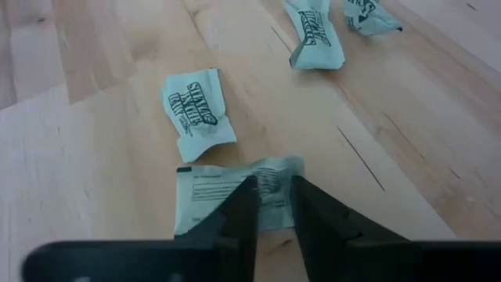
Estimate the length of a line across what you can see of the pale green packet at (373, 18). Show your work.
Real size ~ 2.4 cm
Opposite edges: (346, 18), (394, 18)
Size in the image = 394 - 346 = 48 px
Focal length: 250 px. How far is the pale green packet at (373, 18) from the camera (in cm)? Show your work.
Depth = focal length * real size / size in the image = 250 * 2.4 / 48 = 12.5 cm
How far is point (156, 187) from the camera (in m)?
0.111
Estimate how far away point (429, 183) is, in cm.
9.9
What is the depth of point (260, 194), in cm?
10.2
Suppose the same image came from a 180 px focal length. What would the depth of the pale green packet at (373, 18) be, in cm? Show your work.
Depth = focal length * real size / size in the image = 180 * 2.4 / 48 = 9.0 cm
